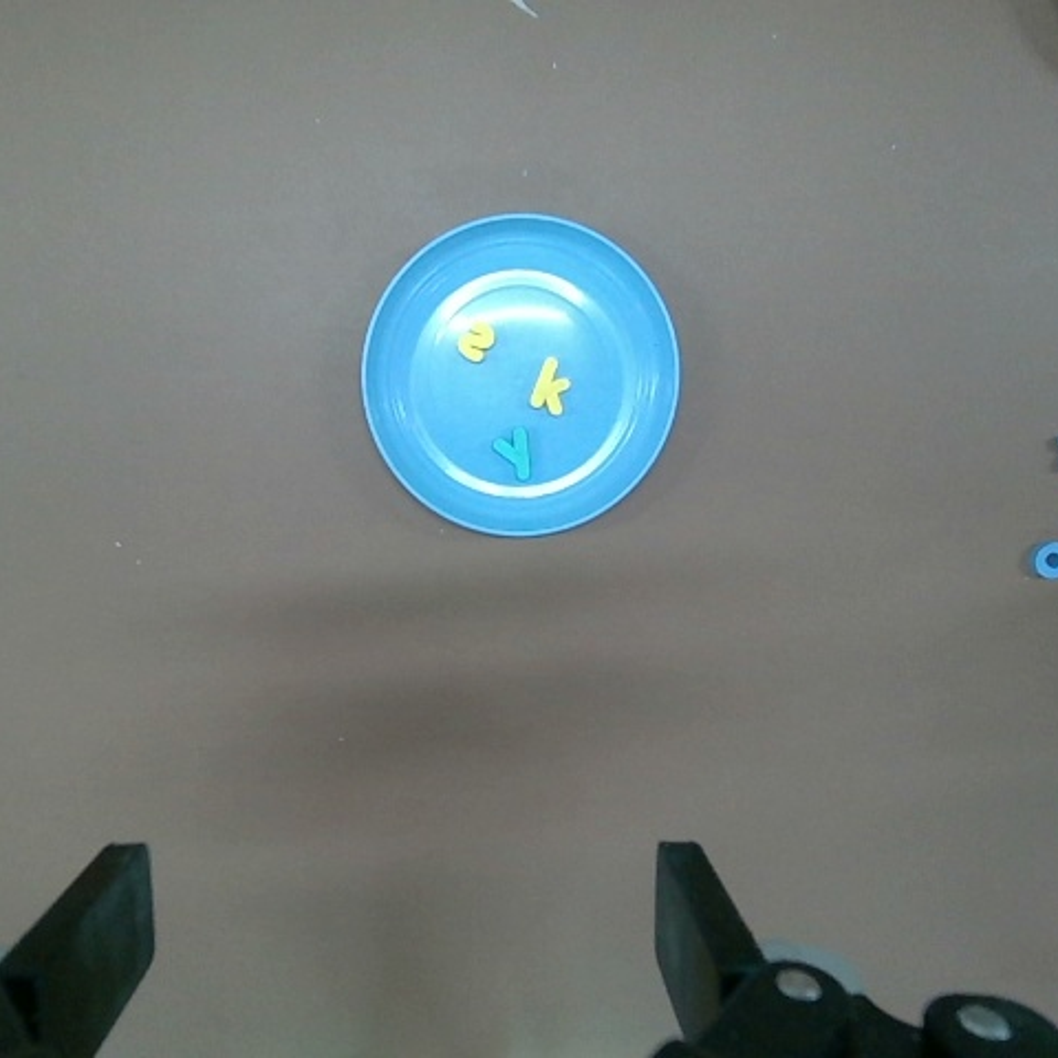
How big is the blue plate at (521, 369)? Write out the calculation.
True size ≈ 19.7 cm
Edge pixels: (520, 214), (520, 534)
Apparent size = 534 − 214 = 320 px
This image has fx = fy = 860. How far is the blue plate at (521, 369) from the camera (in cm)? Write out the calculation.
Depth = focal length × true size ÷ apparent size = 860 × 19.7 ÷ 320 = 52.9 cm
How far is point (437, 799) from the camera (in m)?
0.60
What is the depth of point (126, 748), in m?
0.60
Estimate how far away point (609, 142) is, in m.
0.53
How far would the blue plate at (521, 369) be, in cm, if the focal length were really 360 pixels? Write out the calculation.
Depth = focal length × true size ÷ apparent size = 360 × 19.7 ÷ 320 = 22.2 cm
